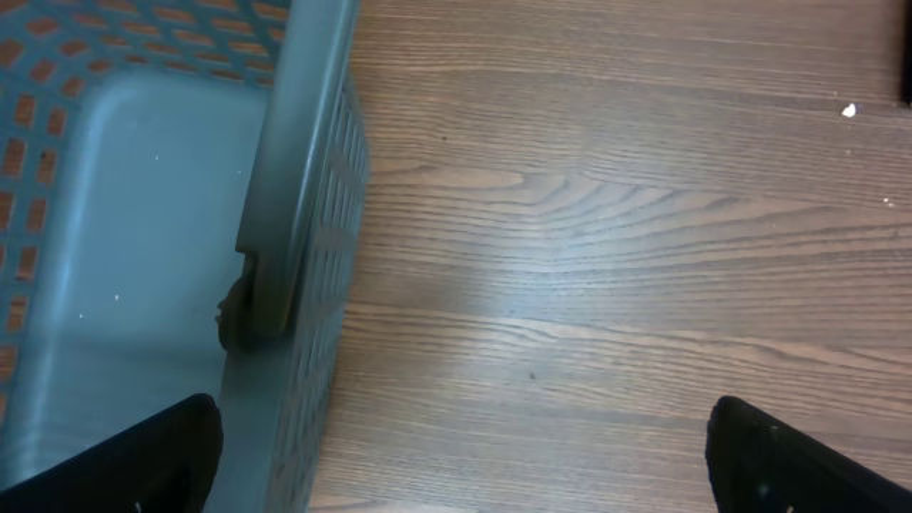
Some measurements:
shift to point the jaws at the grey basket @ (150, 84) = Left: 10.3 inches / up: 1.3 inches.
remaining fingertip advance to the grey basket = 13.4 inches.
